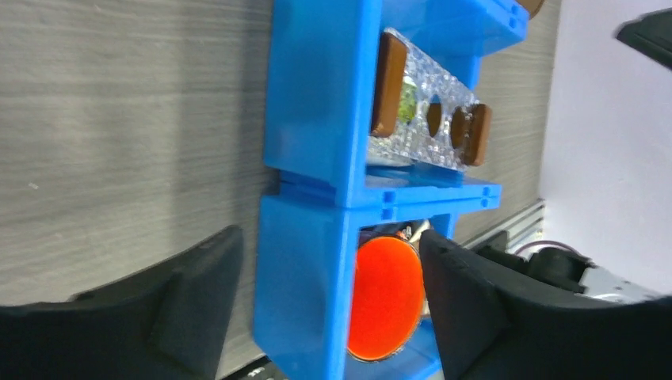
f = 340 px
(1) quick q: the spot at [441, 115] under 0.38 metres from the cam? Reply YES or NO.
Solution: YES
(2) Distance of the spot at [441, 115] relative to the spot at [238, 57], in metres? No need to be exact. Just the number.
Solution: 0.16
(3) distance camera the spot at [238, 57]
I need it in metres. No need to be exact. Just the number.
Solution: 0.24
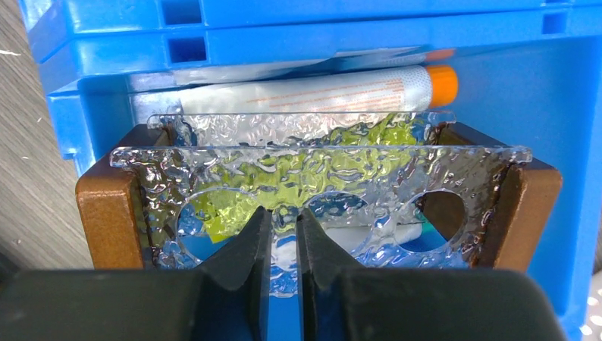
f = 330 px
(4) quick q: the spot at [39, 183] under 0.3 metres from the cam? Reply YES or NO.
Solution: YES
(5) Distance of the spot at [61, 145] relative to the spot at [489, 41], in metres? No need to be exact. Just the number.
Solution: 0.18
(6) distance camera the spot at [274, 7]
I need it in metres. No need to be exact. Just the number.
Solution: 0.10
